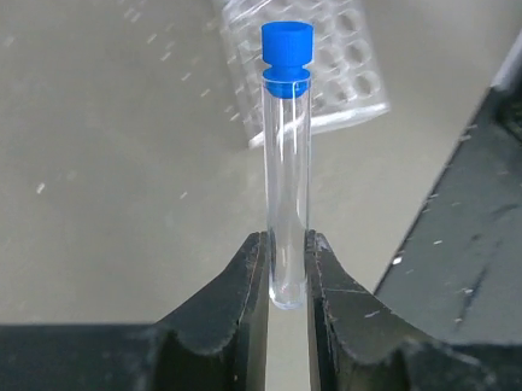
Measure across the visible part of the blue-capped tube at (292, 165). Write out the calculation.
True size ~ 1.2 cm
Opposite edges: (265, 165), (309, 165)
Size in the image = 309 - 265 = 44 px
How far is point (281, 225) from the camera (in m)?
0.142
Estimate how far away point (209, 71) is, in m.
0.276
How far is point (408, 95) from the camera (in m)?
0.319
